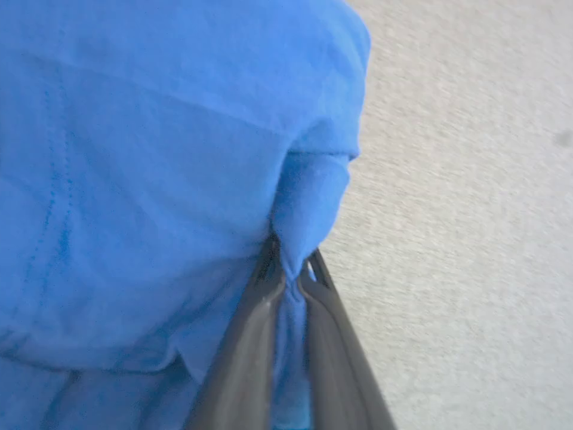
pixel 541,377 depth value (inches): 7.9
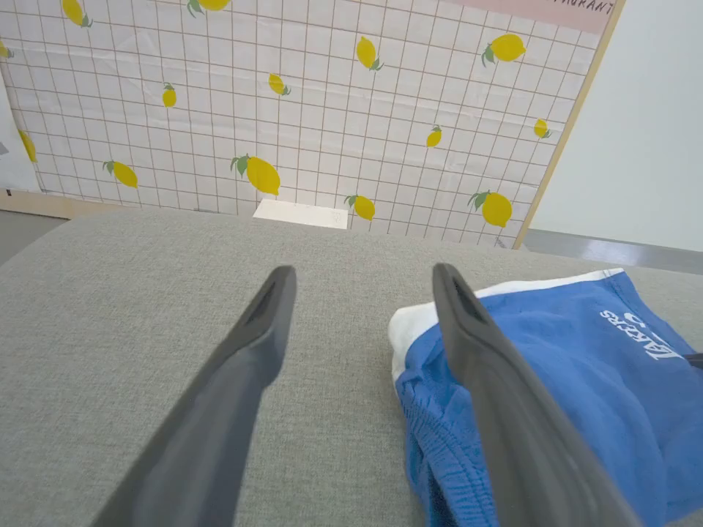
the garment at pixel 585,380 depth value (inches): 7.2
